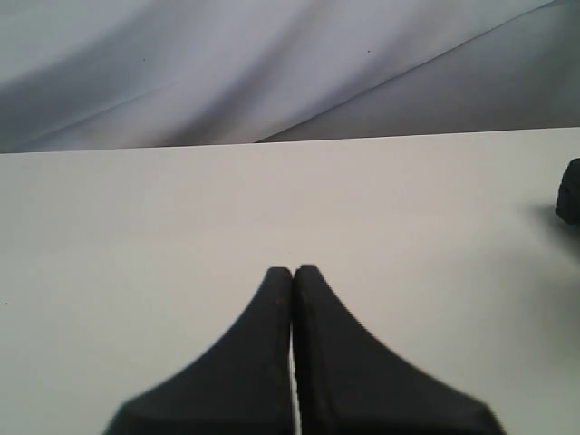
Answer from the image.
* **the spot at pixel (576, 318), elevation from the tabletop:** 0 inches
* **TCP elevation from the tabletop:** 7 inches
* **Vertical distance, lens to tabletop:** 11 inches
